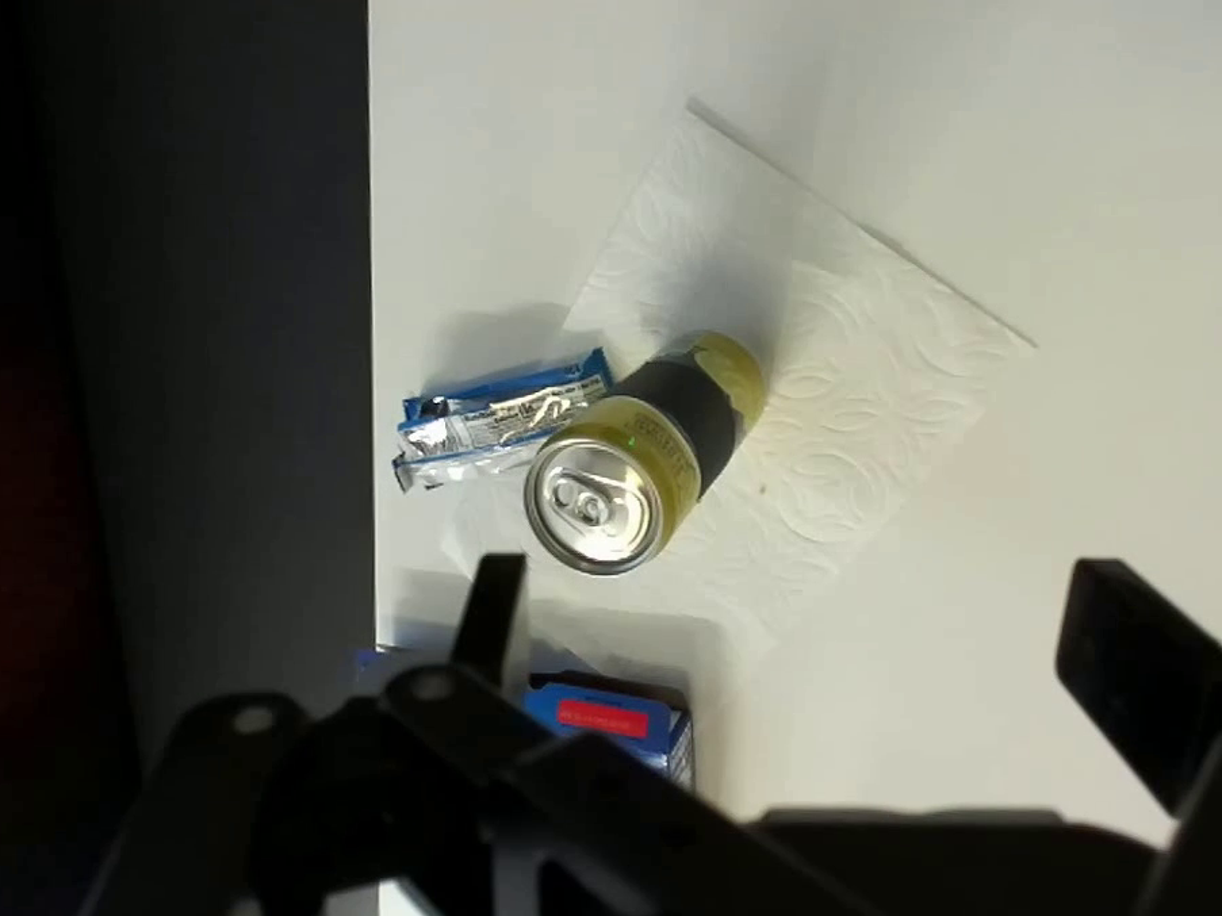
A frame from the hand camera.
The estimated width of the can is 5.2 cm.
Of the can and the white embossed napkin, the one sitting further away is the white embossed napkin.
